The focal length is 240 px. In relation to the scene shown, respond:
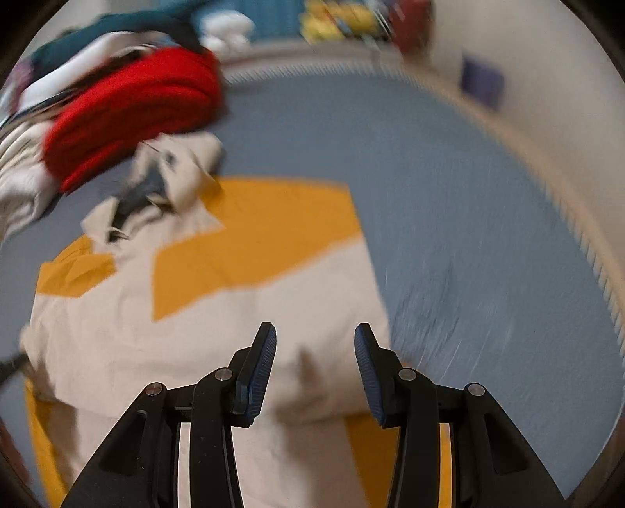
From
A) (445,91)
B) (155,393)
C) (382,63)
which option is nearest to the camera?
(155,393)

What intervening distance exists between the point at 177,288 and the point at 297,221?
16.6cm

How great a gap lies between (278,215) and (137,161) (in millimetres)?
348

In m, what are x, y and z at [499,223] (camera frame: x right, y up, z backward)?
(0.321, 0.072, -0.321)

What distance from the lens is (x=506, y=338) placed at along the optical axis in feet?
0.713

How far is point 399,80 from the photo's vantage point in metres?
0.780

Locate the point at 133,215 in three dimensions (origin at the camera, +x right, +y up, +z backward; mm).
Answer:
(-284, 79, -297)

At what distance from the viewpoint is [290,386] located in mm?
195

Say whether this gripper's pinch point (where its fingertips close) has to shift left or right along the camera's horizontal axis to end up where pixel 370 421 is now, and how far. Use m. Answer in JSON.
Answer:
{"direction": "right", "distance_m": 0.048}

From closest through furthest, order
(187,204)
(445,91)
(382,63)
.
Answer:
(187,204) → (445,91) → (382,63)

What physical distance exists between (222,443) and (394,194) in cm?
37.0

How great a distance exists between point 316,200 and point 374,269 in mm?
123

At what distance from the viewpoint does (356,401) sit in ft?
0.603

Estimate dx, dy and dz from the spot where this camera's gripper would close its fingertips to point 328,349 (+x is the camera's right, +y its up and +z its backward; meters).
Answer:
(0.013, -0.041, -0.083)

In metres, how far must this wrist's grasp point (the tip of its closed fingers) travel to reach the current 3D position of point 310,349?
0.095

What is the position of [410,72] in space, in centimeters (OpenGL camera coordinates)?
(46.3, 92.4, -80.9)

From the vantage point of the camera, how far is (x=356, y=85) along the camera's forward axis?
68.4 centimetres

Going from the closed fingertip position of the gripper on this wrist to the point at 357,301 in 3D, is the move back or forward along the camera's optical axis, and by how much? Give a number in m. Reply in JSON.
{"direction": "forward", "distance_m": 0.106}

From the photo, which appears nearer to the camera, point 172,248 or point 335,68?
point 172,248

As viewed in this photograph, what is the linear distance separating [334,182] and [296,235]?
12.8 centimetres

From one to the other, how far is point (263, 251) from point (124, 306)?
0.643 ft

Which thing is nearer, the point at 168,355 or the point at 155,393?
the point at 155,393

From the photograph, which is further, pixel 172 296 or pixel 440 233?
pixel 440 233

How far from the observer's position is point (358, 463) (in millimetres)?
153

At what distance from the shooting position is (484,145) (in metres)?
0.477

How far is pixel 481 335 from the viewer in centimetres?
22.3

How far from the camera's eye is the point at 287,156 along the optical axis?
40.4 cm
